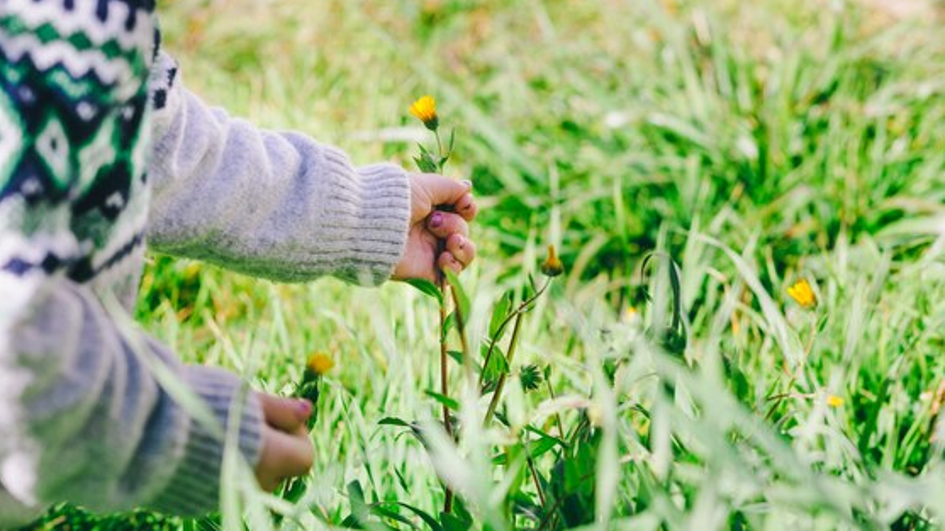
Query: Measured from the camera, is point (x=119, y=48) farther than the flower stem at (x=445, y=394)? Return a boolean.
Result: false
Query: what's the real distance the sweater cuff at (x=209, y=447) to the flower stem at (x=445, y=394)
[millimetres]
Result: ~162 mm
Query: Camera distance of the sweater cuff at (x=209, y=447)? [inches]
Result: ~35.4 in
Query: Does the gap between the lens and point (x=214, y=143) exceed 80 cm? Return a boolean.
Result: true
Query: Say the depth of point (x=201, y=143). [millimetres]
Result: ~1021 mm
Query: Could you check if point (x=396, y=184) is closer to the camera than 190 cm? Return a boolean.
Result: true
